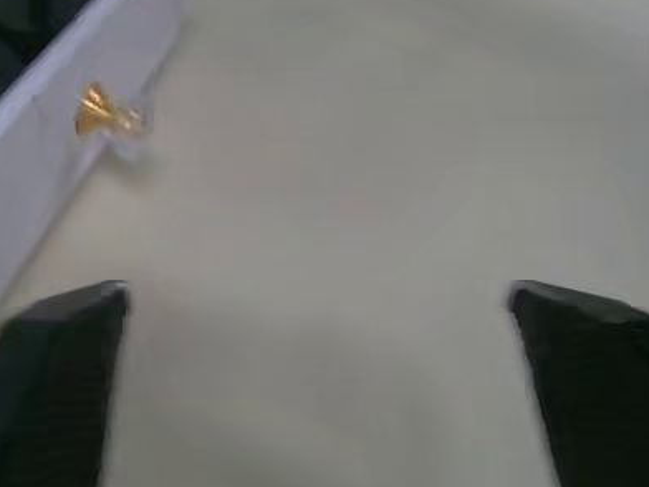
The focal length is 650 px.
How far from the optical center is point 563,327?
3.56 inches

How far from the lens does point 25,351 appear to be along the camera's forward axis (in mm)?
68

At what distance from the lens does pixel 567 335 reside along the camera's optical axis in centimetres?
9.0

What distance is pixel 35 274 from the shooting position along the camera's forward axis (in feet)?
0.57

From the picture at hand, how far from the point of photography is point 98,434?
83mm

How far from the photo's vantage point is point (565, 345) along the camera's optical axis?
0.296 ft

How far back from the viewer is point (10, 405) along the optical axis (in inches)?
2.37

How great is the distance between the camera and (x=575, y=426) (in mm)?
86

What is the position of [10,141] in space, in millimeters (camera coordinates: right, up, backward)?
(-66, 22, -132)

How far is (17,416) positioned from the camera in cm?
5.9

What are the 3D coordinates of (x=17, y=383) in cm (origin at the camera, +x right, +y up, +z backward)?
(-3.1, -1.4, -6.3)
